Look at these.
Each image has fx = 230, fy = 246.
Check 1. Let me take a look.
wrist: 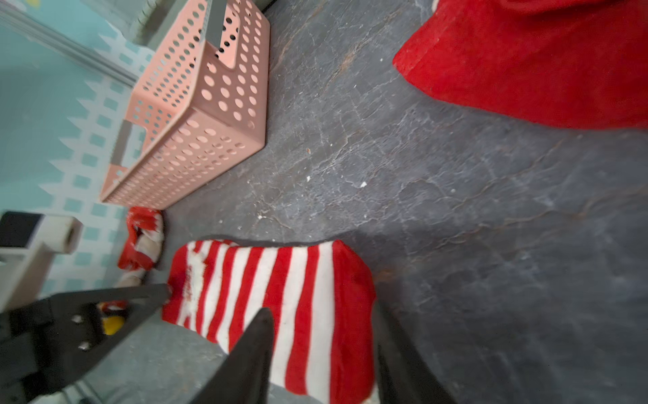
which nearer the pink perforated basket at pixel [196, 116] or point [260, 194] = The pink perforated basket at pixel [196, 116].
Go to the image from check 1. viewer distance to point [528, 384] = 0.089 m.
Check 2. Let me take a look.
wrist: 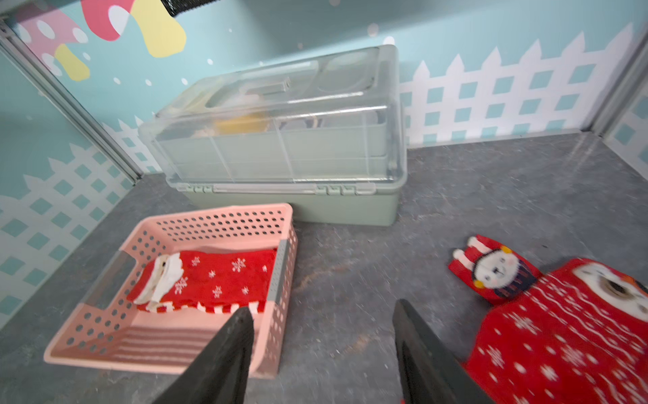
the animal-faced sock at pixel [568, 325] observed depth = 0.235 m.
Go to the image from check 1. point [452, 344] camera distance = 0.106 m.
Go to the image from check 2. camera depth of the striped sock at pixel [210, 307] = 0.351 m.
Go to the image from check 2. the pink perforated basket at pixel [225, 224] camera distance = 0.414 m.
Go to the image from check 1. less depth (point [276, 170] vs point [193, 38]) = Point [276, 170].
